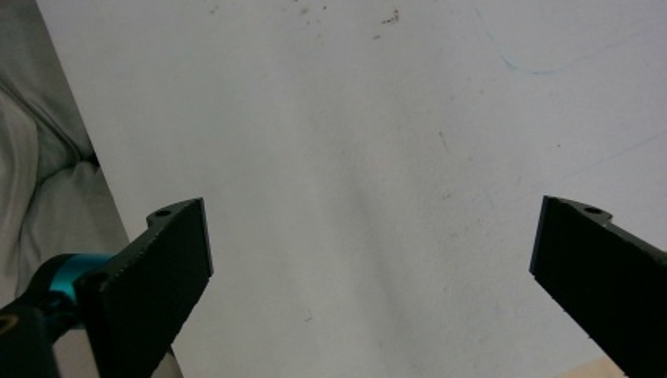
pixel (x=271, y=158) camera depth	24.5 centimetres
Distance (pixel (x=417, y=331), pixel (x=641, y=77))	23.8 centimetres
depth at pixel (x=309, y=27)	24.9 centimetres
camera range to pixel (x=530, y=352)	23.4 centimetres
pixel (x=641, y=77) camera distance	24.0 centimetres
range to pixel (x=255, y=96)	24.7 centimetres
